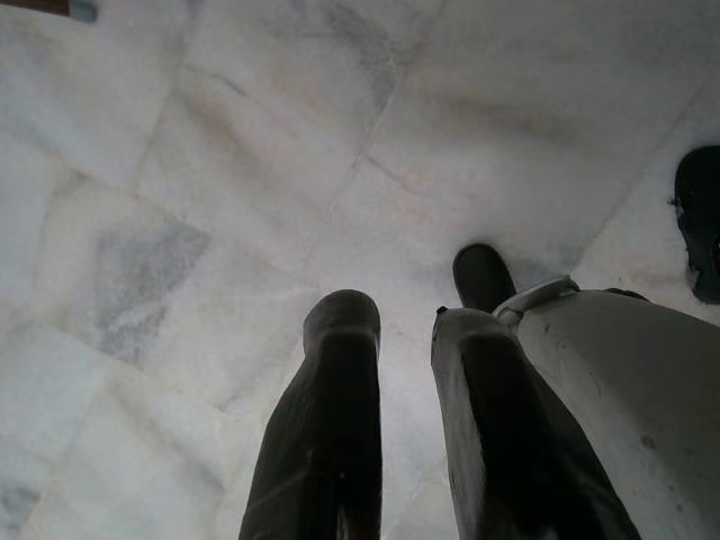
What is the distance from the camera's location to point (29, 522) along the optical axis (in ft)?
2.685

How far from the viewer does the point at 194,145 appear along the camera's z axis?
0.653 m

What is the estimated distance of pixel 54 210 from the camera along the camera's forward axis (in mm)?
702

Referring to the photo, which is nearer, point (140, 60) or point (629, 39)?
point (629, 39)

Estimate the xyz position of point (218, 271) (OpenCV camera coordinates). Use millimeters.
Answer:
(-214, 4, 677)

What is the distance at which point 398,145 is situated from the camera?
613 mm

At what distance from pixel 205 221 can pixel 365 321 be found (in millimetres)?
633

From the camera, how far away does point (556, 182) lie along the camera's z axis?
0.590 metres

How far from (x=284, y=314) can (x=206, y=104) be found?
1.040ft

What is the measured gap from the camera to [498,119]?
0.590 meters

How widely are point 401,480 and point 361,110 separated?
53.9 centimetres

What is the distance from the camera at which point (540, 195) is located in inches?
23.44

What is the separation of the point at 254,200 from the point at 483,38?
14.57 inches

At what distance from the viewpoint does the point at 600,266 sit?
598 millimetres

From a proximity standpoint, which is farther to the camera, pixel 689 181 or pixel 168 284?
pixel 168 284

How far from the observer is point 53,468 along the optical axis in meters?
0.789

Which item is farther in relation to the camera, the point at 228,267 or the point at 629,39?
the point at 228,267

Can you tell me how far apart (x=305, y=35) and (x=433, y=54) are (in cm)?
17.3

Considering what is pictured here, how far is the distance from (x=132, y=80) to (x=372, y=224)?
1.323ft

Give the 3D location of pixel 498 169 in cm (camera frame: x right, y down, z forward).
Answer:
(17.6, -13.0, 59.9)

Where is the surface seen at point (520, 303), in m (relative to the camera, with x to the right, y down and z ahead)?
(0.115, 0.025, 0.338)
